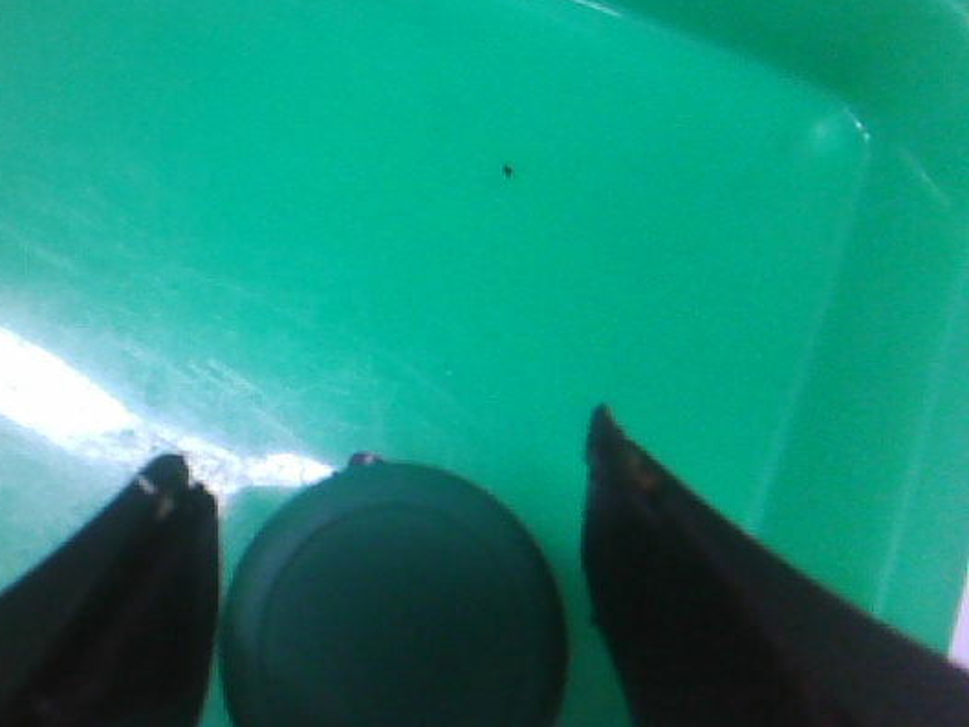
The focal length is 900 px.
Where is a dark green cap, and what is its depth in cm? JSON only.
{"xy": [392, 601], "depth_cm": 10.2}
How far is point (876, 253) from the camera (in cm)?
19.0
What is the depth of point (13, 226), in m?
0.191
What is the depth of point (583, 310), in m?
0.194
